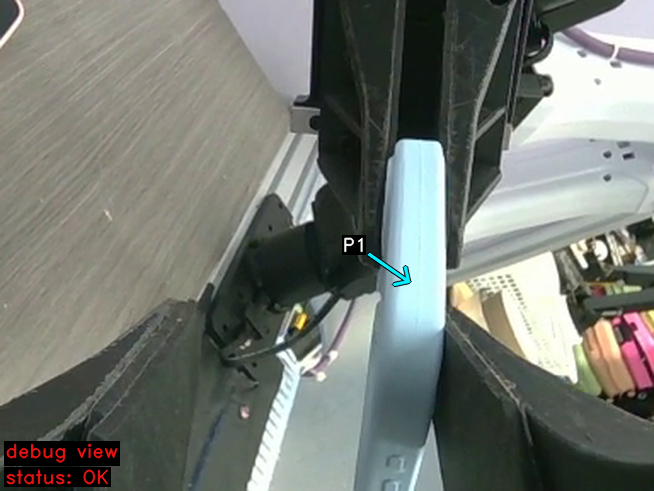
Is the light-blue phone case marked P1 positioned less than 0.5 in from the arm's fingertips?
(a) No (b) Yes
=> a
